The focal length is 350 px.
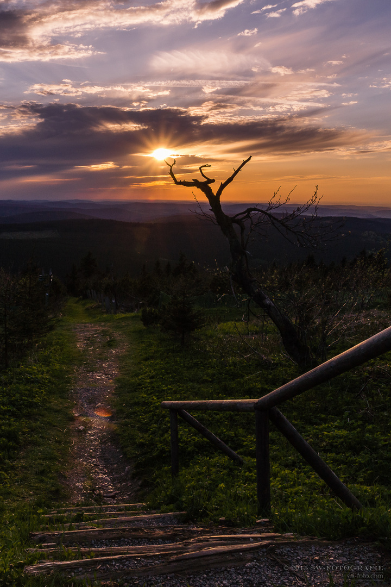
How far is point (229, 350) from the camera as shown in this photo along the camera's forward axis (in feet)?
39.5

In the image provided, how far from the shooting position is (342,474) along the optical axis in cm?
484

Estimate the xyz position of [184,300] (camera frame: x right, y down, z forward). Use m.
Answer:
(-0.42, 0.27, 13.67)

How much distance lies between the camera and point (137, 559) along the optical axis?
2330 mm

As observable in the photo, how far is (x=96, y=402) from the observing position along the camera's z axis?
9.02 metres

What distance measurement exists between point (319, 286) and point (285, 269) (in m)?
1.35

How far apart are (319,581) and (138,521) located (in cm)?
202

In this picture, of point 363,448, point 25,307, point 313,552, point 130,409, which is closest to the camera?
point 313,552

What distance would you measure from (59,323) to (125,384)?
11829 mm

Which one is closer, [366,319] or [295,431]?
[295,431]

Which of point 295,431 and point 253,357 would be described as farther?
point 253,357

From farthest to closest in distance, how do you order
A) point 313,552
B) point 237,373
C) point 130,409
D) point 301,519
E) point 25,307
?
point 25,307 > point 237,373 > point 130,409 > point 301,519 > point 313,552

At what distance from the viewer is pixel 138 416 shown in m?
7.93

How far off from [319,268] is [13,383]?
13537 millimetres

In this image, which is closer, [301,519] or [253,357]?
[301,519]

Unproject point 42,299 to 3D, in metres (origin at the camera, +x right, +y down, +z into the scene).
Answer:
(-7.20, 0.29, 16.36)

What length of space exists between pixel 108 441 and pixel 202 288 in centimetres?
1342

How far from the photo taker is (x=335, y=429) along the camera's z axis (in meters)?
6.38

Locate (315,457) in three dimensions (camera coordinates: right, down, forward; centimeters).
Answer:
(98, 133, 283)

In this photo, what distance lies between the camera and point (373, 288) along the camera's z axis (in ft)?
37.0

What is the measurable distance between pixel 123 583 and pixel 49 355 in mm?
10915

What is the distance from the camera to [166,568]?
2193mm

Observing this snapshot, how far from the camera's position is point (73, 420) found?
7.89 m
